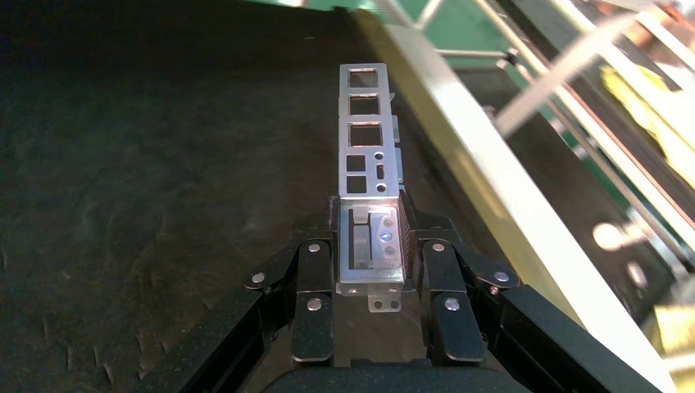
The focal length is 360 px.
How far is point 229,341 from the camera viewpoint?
8.8cm

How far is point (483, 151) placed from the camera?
1.479 ft

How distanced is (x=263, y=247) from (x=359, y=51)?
25.8cm

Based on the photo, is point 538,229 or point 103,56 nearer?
point 103,56

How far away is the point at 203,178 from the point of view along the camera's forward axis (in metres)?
0.219

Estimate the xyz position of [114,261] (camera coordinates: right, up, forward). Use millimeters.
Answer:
(-115, -30, 174)

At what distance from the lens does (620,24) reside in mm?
467

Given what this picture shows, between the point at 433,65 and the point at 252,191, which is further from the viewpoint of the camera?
the point at 433,65

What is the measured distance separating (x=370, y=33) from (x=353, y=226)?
12.72 inches

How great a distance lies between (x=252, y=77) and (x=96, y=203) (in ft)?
0.495

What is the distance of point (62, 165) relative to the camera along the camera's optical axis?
7.30 inches

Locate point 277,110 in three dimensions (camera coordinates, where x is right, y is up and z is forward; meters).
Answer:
(-0.055, 0.070, 0.278)

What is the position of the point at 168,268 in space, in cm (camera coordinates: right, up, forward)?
(-9.4, -3.5, 18.4)

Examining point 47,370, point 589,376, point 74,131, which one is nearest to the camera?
point 589,376

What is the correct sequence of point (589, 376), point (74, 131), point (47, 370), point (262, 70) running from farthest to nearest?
point (262, 70) > point (74, 131) > point (47, 370) > point (589, 376)

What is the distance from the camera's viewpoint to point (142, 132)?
0.215m

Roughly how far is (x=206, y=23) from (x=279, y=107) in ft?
0.317

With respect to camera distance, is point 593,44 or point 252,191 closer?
point 252,191

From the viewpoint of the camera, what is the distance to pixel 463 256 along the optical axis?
4.56 inches

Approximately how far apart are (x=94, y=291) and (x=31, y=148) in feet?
0.278

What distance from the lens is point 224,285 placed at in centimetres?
19.4

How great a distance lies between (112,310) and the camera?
164 millimetres

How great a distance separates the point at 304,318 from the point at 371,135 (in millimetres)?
114
